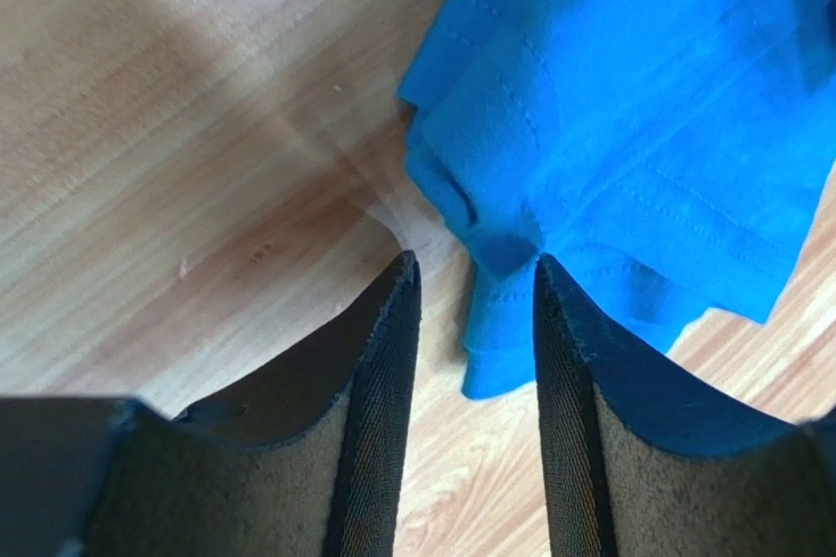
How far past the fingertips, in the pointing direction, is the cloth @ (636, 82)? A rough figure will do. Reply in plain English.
In the gripper's forward direction, the gap from the tips to the cloth @ (636, 82) measures 1 inch.
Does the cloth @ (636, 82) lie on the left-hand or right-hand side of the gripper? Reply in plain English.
Compared with the jaws, the cloth @ (636, 82) is off to the right.
